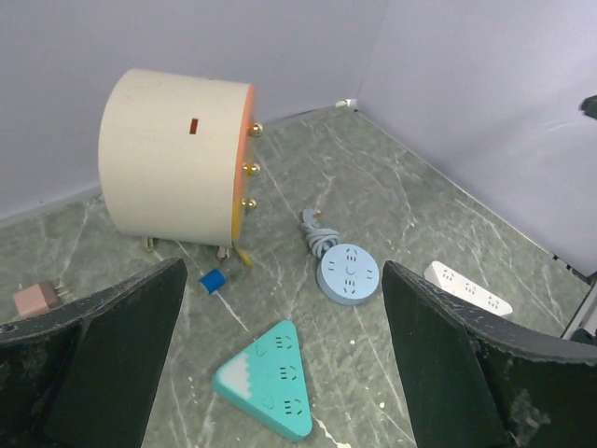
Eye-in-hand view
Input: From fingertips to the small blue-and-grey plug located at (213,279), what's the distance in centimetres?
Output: 42.8 cm in a straight line.
